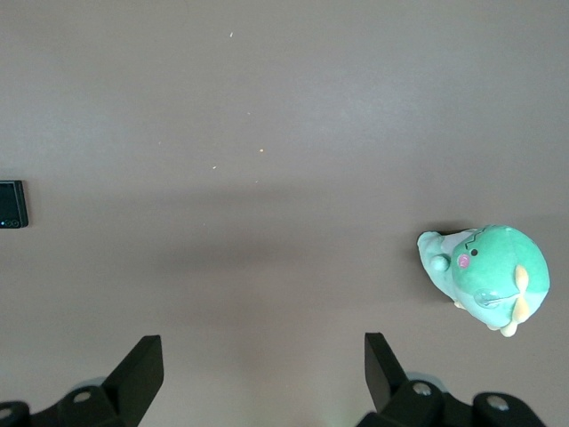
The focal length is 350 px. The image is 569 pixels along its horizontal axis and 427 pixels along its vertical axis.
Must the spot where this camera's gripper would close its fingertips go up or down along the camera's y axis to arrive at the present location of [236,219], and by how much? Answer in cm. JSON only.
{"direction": "up", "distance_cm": 5.2}

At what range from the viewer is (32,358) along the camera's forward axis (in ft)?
2.187

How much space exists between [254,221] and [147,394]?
443 mm

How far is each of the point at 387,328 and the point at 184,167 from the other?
0.441 metres

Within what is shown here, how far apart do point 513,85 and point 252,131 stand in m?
0.395

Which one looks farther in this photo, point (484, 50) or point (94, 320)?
point (94, 320)

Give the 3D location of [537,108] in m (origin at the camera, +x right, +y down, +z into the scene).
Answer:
(0.371, -0.158, 0.505)

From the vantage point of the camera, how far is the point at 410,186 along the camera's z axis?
543 mm

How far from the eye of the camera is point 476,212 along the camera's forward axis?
0.543m

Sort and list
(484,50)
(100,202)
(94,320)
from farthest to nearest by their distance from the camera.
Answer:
(94,320)
(100,202)
(484,50)

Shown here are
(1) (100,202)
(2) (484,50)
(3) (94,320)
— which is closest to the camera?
(2) (484,50)

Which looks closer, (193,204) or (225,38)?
(225,38)

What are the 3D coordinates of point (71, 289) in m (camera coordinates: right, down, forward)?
(-0.397, 0.138, 0.629)

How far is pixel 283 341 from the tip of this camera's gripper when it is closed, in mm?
483

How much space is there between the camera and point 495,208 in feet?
1.770

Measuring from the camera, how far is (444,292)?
524 mm

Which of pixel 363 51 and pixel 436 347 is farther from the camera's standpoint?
pixel 436 347

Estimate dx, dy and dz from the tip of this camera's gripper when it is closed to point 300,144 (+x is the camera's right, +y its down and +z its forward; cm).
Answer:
(3.3, -17.1, 38.0)

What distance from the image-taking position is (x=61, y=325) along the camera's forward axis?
64.7 cm

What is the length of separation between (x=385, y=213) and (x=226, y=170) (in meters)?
0.267

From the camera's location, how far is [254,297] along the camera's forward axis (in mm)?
604

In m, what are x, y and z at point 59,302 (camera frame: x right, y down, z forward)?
(-0.426, 0.163, 0.637)

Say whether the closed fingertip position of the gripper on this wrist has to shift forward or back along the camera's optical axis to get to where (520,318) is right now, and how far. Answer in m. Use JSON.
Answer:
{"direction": "forward", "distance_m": 0.226}

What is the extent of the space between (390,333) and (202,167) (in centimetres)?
42.8

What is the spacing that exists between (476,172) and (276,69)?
34.7cm

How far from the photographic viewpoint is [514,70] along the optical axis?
0.497m

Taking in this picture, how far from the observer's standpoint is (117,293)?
24.55 inches
